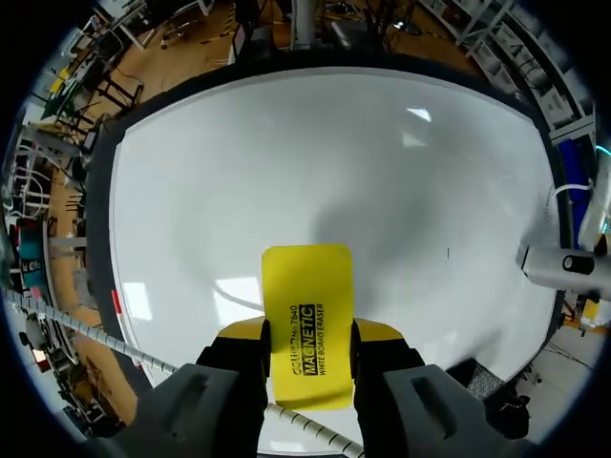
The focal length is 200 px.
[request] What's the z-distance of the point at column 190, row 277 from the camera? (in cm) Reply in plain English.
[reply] About 18.8 cm from the camera.
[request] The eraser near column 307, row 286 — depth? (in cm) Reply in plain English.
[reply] It's roughly 9.7 cm from the lens.
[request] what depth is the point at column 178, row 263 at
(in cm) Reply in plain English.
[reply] The point at column 178, row 263 sits about 18.9 cm away.
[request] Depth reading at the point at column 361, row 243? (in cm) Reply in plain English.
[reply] Its depth is about 18.6 cm.
